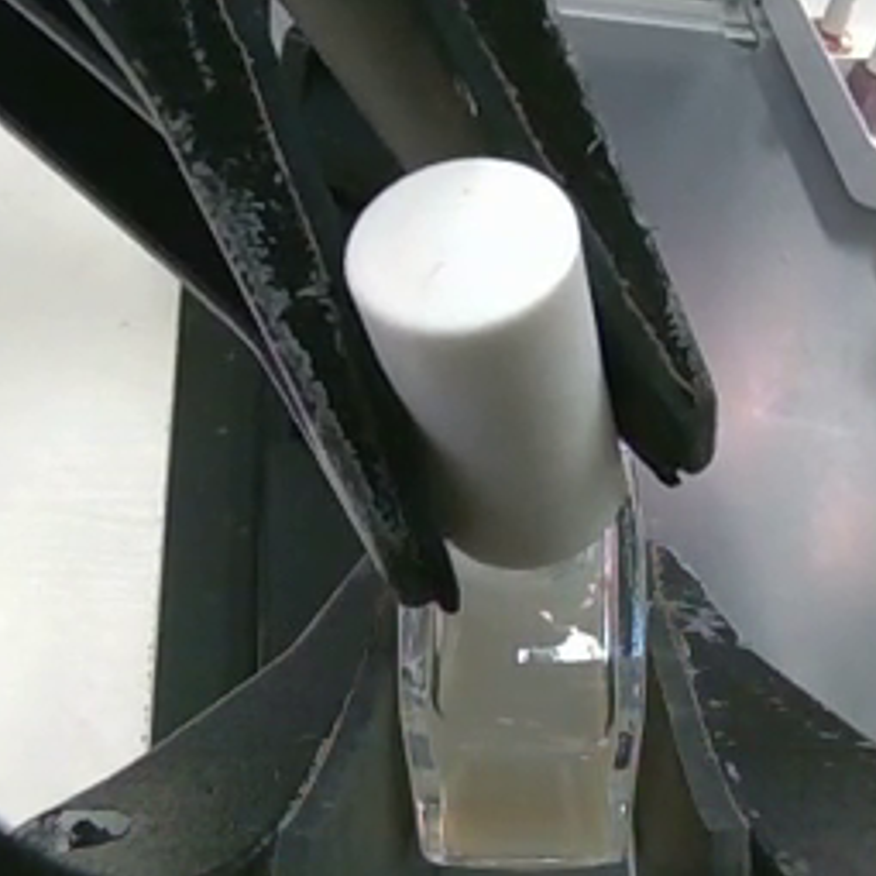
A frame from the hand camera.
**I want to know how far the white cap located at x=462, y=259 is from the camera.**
9.7 centimeters.

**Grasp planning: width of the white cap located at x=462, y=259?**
1.6 centimeters.

